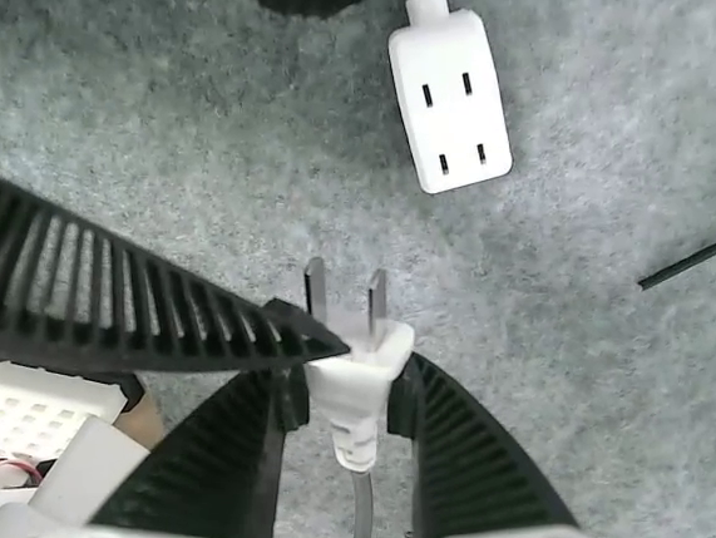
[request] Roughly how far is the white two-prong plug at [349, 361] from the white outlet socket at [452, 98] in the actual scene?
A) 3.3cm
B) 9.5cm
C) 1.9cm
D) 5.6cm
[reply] B) 9.5cm
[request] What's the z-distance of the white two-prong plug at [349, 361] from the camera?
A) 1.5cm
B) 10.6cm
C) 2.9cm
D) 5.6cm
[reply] B) 10.6cm
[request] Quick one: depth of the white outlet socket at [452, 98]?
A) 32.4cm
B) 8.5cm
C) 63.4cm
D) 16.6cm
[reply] D) 16.6cm
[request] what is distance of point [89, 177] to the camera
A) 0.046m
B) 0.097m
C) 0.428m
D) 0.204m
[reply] D) 0.204m
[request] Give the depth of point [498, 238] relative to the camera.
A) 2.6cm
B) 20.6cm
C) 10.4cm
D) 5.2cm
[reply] B) 20.6cm
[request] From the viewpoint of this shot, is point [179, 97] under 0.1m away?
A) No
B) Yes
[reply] A) No
